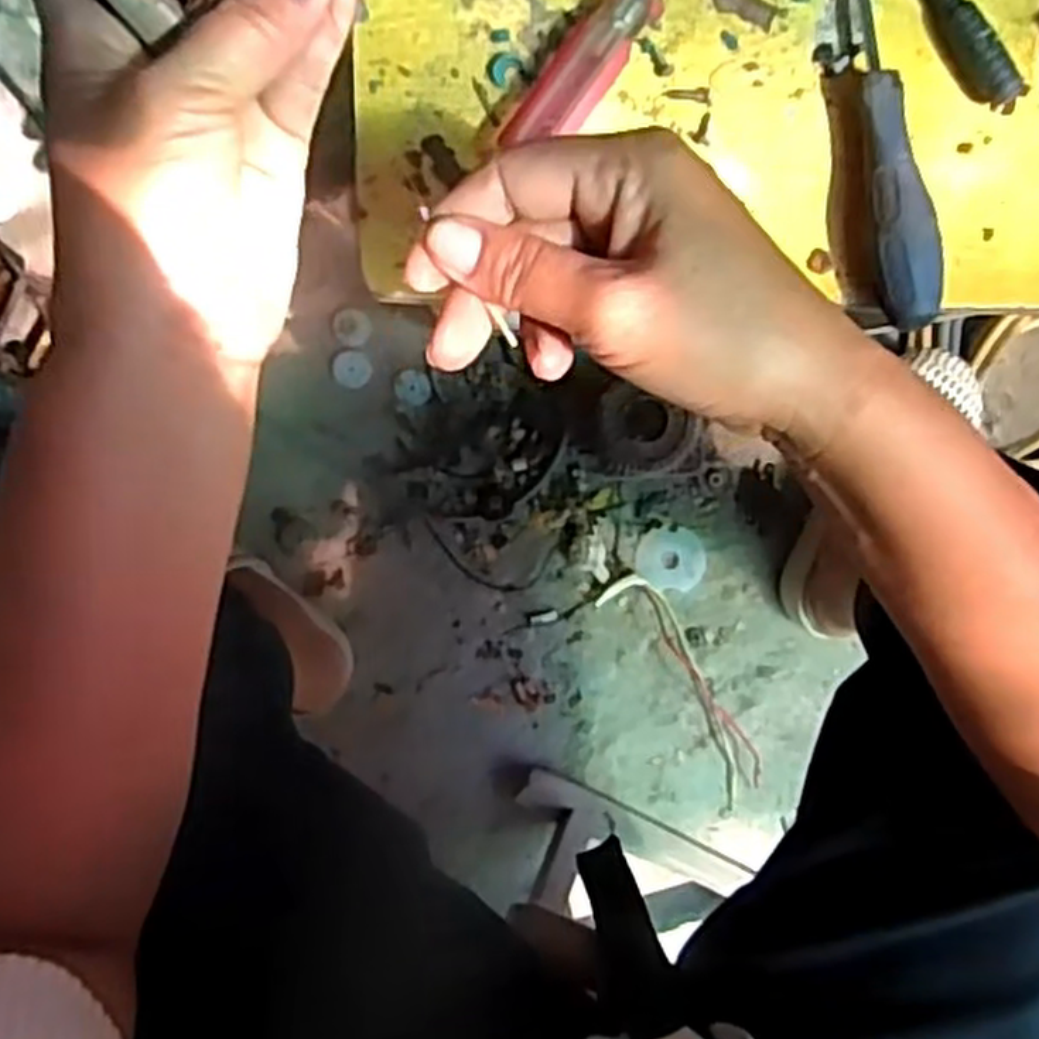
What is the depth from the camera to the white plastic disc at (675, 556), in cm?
88.5
